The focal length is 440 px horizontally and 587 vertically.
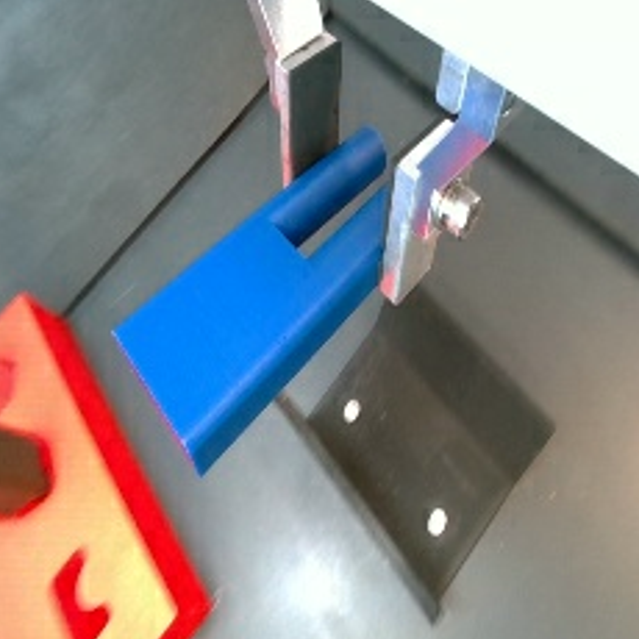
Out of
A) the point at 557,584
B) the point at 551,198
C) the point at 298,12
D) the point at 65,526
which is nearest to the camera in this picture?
the point at 298,12

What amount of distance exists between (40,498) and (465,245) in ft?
1.060

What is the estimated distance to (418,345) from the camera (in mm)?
294

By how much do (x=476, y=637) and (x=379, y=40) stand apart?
356mm

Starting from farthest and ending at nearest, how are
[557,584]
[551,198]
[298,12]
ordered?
1. [551,198]
2. [557,584]
3. [298,12]

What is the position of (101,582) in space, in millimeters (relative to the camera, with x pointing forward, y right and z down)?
(261, -130, 118)

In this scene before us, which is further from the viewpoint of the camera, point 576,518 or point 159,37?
point 159,37

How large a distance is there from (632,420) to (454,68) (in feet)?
0.821

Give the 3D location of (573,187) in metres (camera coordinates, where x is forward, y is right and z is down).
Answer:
(0.307, 0.183, -0.071)

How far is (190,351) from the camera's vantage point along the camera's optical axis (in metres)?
0.113

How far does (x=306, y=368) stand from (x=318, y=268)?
0.660 feet

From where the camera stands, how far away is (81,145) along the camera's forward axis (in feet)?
1.189

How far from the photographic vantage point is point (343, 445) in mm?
297

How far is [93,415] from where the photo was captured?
31.6 cm

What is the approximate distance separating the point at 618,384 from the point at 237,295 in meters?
0.268

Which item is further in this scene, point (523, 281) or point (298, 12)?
point (523, 281)

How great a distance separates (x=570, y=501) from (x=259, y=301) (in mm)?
239

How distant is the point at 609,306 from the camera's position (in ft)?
0.958

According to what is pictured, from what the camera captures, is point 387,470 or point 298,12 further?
point 387,470

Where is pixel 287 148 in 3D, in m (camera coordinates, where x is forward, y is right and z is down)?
(0.145, -0.011, -0.043)

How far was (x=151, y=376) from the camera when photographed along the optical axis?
0.359ft

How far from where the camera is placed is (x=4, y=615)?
10.56 inches

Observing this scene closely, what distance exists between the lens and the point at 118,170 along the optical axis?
1.231ft
